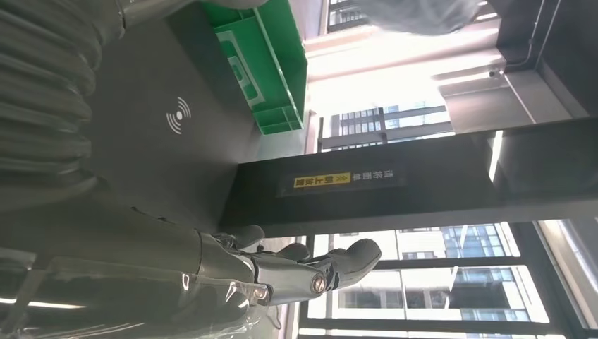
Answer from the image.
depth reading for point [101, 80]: 0.311 metres
